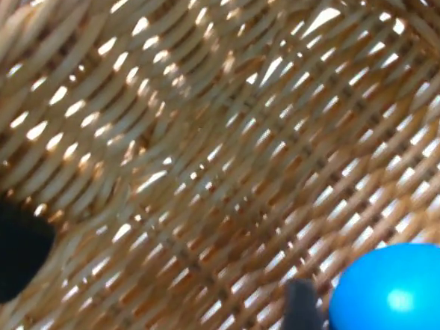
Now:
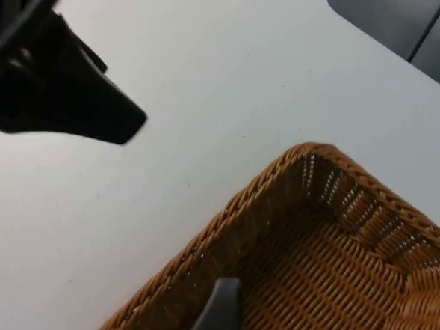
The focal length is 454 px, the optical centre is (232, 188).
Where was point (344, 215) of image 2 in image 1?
out of view
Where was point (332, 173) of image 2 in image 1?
out of view
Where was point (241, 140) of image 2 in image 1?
out of view
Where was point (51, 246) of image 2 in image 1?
out of view
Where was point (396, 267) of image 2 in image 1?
out of view
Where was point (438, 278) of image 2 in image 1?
out of view
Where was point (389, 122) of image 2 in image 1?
out of view
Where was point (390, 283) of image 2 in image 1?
out of view
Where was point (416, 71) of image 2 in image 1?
out of view
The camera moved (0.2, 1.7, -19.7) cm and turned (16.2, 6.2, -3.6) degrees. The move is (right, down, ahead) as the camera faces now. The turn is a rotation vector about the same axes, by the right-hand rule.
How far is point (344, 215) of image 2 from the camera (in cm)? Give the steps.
In image 1: out of view, so can't triangulate
Estimated depth ≈ 43.6 cm
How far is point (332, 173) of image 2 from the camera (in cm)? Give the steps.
In image 1: out of view, so can't triangulate
Estimated depth ≈ 42.0 cm
